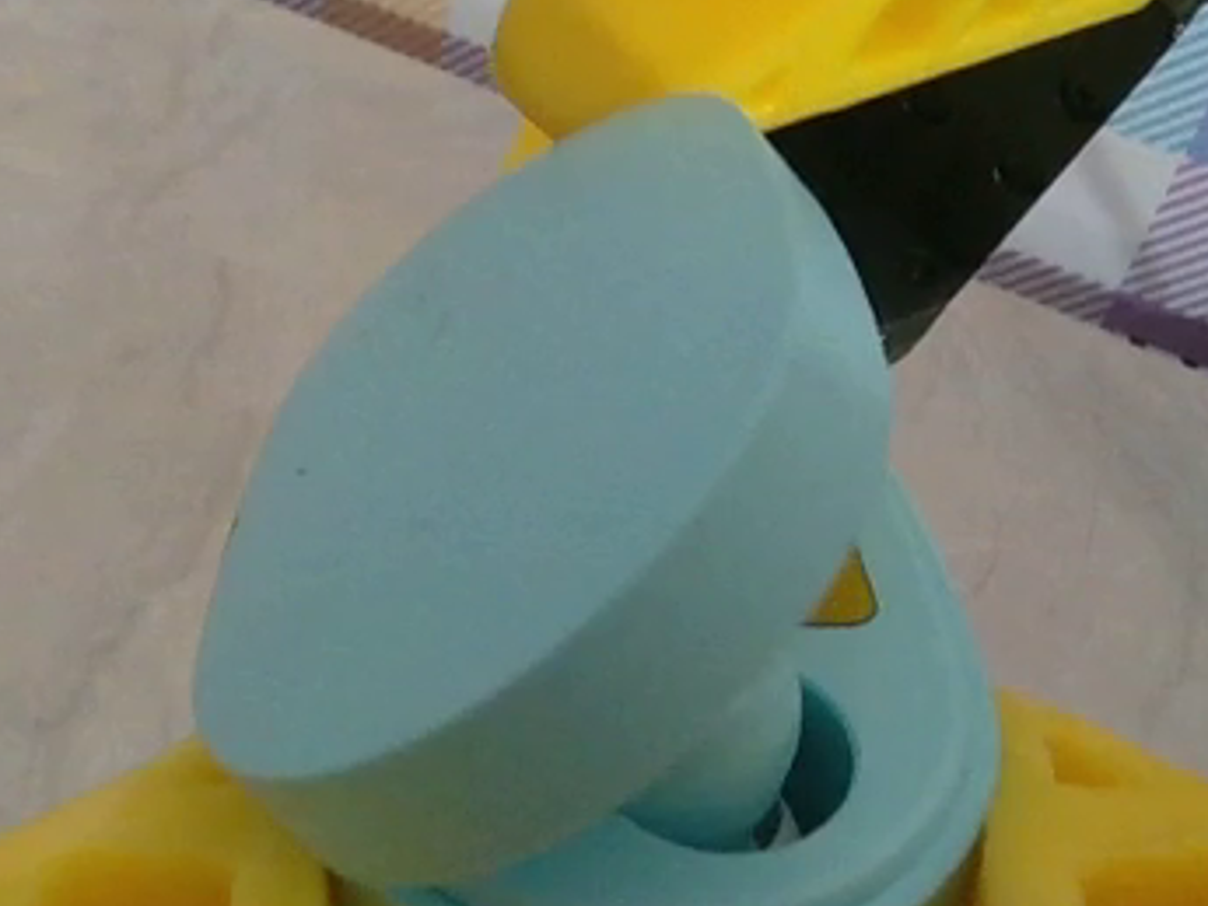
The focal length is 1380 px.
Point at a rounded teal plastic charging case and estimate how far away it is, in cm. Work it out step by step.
Location: (568, 484)
Edges: (329, 866), (887, 467)
Size in pixels = √((887 − 329)² + (866 − 467)²) = 686 px
Real size ≈ 3.1 cm
Depth = focal length × real size / size in pixels = 1380 × 3.1 / 686 = 6.2 cm
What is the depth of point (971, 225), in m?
0.19
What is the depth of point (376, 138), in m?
0.72
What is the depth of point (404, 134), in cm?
72.3
